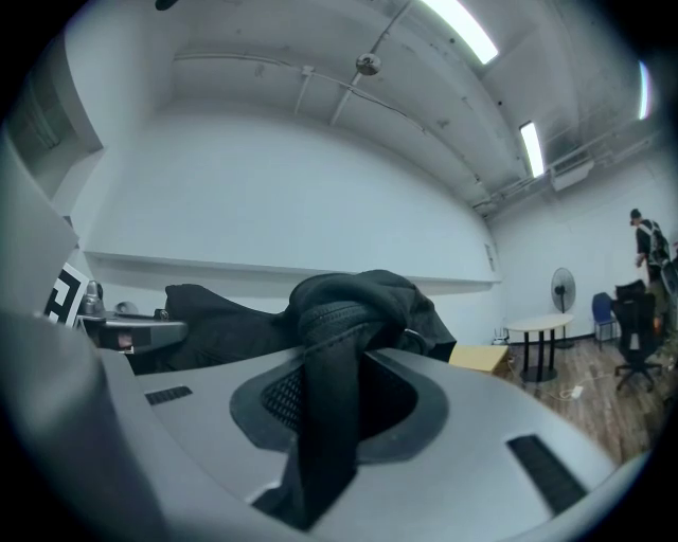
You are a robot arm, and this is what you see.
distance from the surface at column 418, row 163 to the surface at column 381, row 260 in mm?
1714 mm
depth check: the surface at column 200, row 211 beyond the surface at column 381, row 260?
no
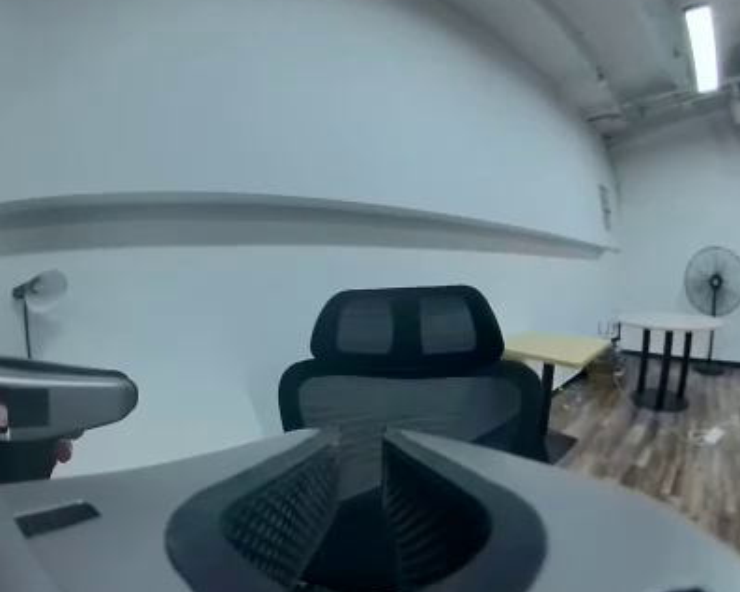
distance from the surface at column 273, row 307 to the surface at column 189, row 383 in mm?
429 mm
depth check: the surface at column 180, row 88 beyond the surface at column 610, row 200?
no
